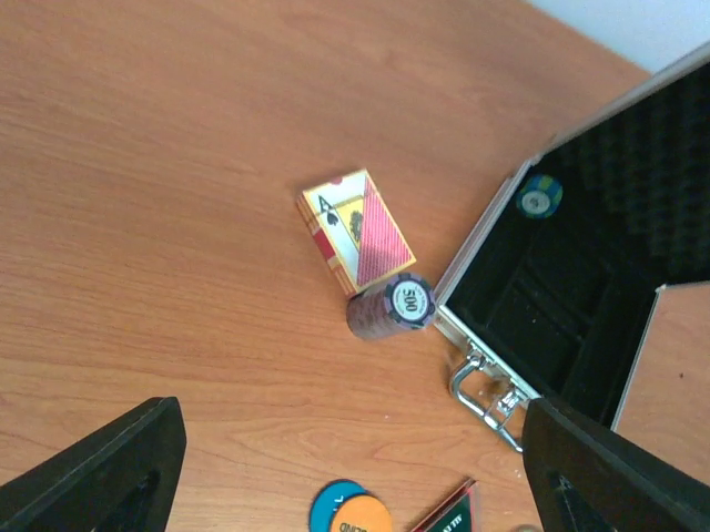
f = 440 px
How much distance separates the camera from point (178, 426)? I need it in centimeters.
9.5 centimeters, roughly.

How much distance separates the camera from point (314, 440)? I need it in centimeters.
31.2 centimeters, roughly.

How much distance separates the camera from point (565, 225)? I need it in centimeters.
45.1 centimeters, roughly.

